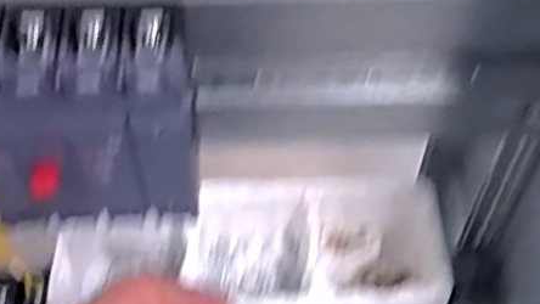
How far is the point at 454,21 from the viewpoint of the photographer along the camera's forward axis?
1.657 ft

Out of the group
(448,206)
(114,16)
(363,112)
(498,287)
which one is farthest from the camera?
(448,206)

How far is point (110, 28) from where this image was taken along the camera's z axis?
45.6cm

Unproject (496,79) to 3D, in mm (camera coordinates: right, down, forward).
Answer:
(168, -54, 547)

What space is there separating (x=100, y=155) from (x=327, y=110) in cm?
17.7

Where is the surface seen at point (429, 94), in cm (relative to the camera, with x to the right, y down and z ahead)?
(11.9, -4.3, 55.1)

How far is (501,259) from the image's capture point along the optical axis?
2.570ft

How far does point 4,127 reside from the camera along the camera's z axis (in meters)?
0.46

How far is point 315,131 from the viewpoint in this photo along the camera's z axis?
589 millimetres

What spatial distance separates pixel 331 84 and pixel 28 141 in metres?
0.21

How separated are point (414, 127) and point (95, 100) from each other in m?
0.26

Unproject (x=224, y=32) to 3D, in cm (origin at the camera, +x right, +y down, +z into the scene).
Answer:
(-3.0, -7.9, 49.8)

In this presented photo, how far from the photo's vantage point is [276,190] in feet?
2.25

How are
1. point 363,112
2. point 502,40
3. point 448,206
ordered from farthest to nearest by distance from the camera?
point 448,206 → point 363,112 → point 502,40

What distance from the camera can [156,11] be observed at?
1.500ft

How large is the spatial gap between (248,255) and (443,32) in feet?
1.04

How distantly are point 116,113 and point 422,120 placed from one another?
0.829 feet

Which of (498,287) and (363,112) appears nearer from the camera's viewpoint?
(363,112)

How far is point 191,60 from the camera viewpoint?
1.678 feet

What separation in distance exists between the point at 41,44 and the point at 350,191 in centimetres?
32.6

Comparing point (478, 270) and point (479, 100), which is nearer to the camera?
point (479, 100)

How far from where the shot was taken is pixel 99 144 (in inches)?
18.07

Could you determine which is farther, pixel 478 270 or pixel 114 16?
pixel 478 270
